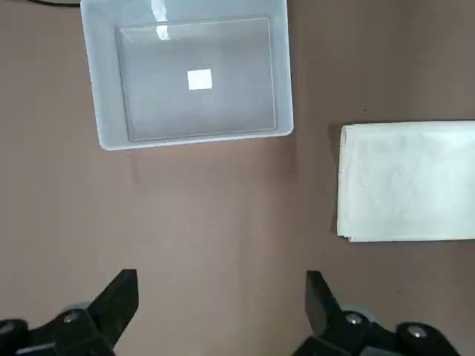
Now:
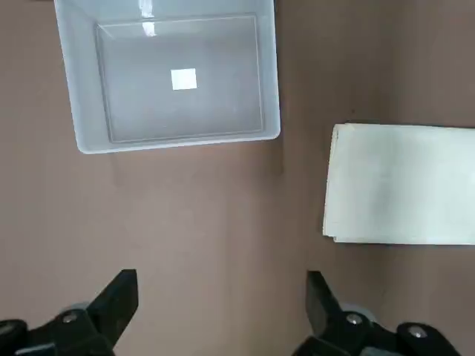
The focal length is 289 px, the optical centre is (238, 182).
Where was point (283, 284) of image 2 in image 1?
[295, 281]
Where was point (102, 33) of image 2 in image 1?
[123, 36]
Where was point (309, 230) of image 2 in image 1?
[322, 227]
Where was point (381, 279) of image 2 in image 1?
[395, 277]
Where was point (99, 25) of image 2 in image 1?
[120, 29]
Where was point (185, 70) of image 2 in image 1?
[201, 70]
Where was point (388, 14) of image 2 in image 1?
[399, 14]
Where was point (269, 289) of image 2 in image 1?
[281, 286]
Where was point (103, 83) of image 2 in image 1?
[123, 84]
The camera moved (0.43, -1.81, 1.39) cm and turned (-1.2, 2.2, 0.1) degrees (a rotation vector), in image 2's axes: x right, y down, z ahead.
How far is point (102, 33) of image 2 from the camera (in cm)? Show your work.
Match in image 1: (123, 36)
Lens distortion: small
With the camera's turn undone = (123, 36) rotated by (1.2, -2.2, -0.1) degrees = (108, 26)
Shift in y = 26 - 33 = -7 px, too small to triangulate
Depth ≈ 52.1 cm
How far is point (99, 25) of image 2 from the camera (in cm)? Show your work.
Match in image 1: (120, 29)
Lens distortion: small
With the camera's turn undone = (120, 29) rotated by (1.2, -2.2, -0.1) degrees = (105, 19)
Shift in x = 105 - 99 = 6 px, too small to triangulate
Depth ≈ 51.7 cm
